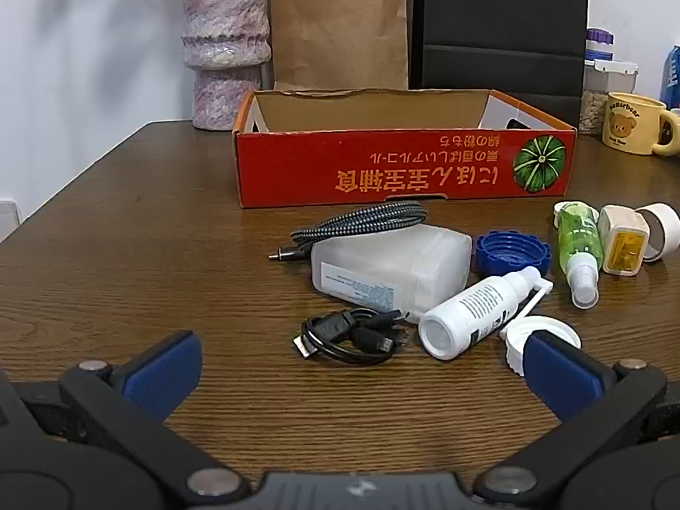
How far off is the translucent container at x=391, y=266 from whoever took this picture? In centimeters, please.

Roughly 29.1 centimeters.

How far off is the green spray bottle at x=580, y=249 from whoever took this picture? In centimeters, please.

Roughly 33.4 centimeters.

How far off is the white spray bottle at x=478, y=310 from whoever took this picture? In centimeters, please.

Roughly 26.6 centimeters.

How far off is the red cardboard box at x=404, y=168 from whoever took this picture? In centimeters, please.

Roughly 46.0 centimeters.

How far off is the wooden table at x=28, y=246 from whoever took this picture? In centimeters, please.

Roughly 37.2 centimeters.

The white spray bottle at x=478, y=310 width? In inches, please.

Around 1.1 inches across.

